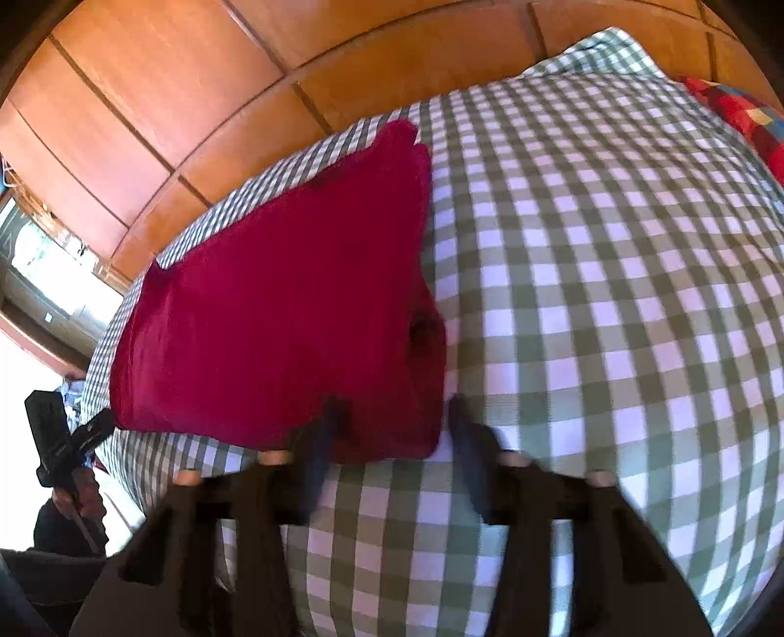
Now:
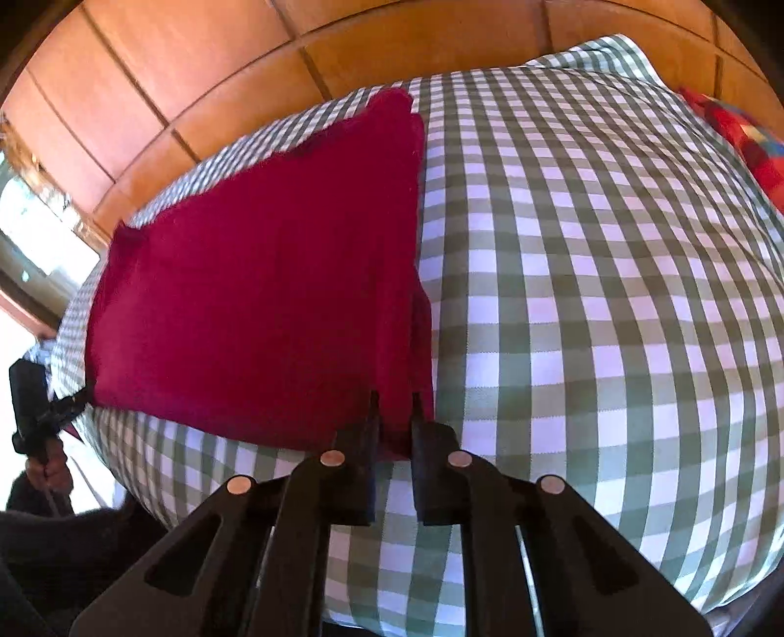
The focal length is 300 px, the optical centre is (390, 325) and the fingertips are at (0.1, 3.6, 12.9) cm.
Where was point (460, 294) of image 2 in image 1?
[475, 310]
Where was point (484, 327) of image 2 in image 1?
[500, 339]
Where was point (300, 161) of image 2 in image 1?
[315, 194]
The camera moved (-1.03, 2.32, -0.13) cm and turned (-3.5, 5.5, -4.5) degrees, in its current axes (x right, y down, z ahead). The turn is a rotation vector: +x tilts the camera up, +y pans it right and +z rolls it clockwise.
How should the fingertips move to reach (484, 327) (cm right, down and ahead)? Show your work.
In image 1: (500, 339)
Lens distortion: too large to triangulate
Depth by eye ≈ 14.3 cm
Right of the camera ≈ 4.7 cm
Down from the camera ≈ 0.1 cm
From the fingertips = (right, down, depth) - fingertips = (4.7, 0.1, 14.3) - (0.1, 3.6, 12.9) = (4.6, -3.5, 1.4) cm
Would the fingertips close on that exact spot? no
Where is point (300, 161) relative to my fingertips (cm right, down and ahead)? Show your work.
In image 1: (315, 194)
Lens distortion: too large to triangulate
Depth by eye ≈ 23.3 cm
Right of the camera ≈ -8.1 cm
Down from the camera ≈ -14.8 cm
From the fingertips = (right, down, depth) - fingertips = (-8.1, -14.8, 23.3) - (0.1, 3.6, 12.9) = (-8.2, -18.4, 10.4) cm
Would the fingertips close on that exact spot? no
